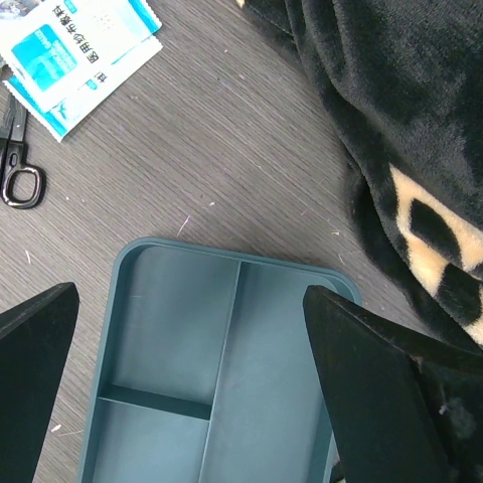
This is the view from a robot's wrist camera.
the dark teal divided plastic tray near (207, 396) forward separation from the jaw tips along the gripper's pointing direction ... 13 mm
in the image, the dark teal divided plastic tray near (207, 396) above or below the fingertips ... Below
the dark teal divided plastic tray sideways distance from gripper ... Right 11 mm
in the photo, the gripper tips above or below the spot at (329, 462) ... Above
